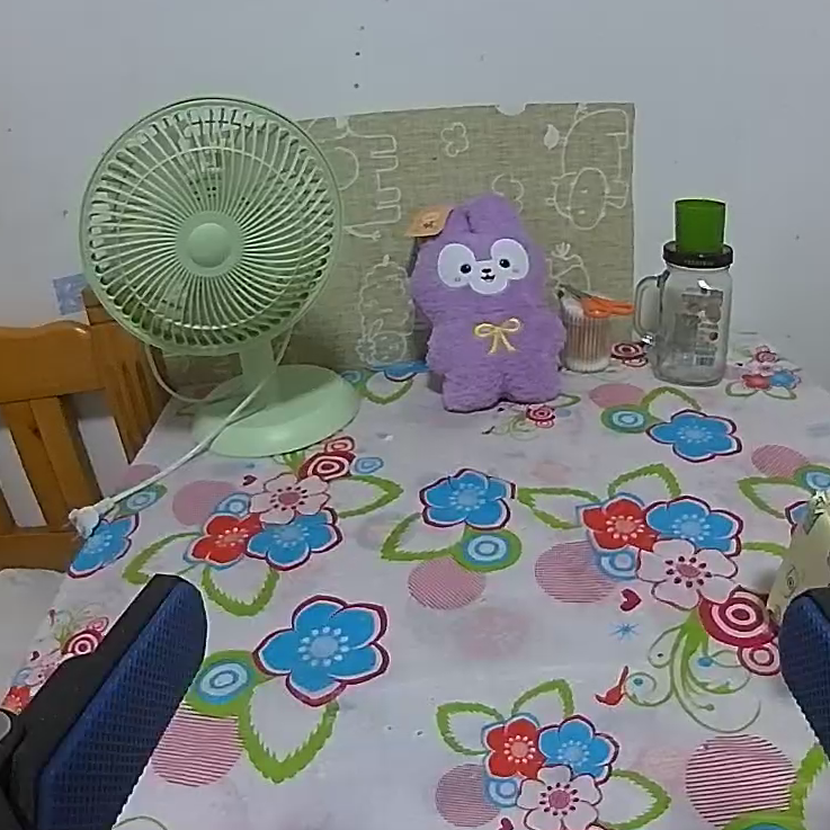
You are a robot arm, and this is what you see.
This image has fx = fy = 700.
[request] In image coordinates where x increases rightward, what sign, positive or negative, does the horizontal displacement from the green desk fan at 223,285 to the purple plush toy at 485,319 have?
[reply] Positive.
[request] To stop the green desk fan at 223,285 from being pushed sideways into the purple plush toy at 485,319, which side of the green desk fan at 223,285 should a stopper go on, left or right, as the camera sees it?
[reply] Right.
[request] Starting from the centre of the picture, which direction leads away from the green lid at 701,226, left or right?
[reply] Left.
